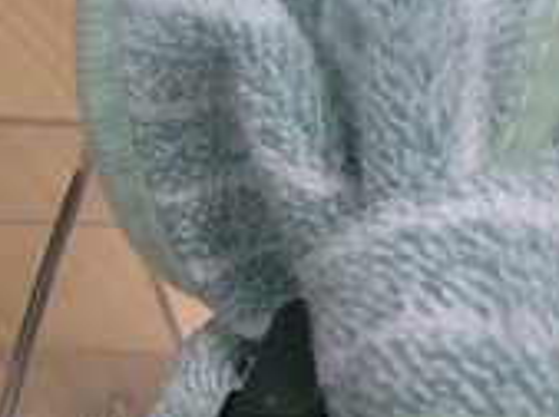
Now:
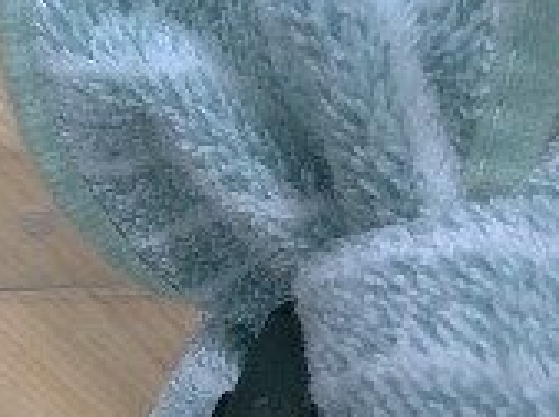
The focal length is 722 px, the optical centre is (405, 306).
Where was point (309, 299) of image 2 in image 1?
moved
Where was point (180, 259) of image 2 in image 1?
moved
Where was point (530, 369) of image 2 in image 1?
moved
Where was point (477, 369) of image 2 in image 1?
moved
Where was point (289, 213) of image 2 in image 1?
moved
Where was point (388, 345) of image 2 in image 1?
moved
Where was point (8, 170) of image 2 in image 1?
out of view
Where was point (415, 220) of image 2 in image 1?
moved
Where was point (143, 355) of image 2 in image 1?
out of view
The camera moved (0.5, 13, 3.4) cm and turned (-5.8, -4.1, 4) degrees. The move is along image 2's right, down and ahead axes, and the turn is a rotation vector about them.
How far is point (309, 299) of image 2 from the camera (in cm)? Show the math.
Same point in image 1: it moved, so can't triangulate
Depth: about 7.9 cm
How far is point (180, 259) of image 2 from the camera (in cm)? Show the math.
Same point in image 1: it moved, so can't triangulate
Depth: about 9.4 cm
